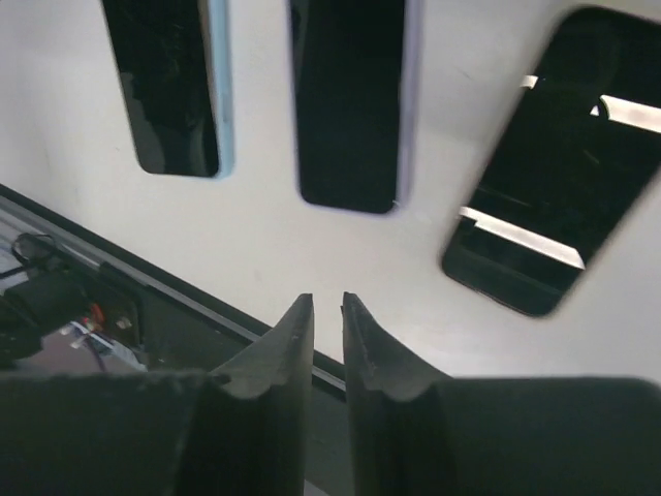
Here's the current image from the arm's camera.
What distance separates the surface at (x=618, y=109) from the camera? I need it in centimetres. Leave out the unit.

17.6

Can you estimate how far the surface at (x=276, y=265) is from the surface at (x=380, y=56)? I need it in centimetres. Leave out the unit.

16.8

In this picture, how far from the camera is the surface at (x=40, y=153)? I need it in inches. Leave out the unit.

15.8

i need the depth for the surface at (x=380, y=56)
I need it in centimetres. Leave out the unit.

21.0

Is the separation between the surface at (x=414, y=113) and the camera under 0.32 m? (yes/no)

Yes.

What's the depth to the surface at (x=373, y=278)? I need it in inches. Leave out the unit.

10.9

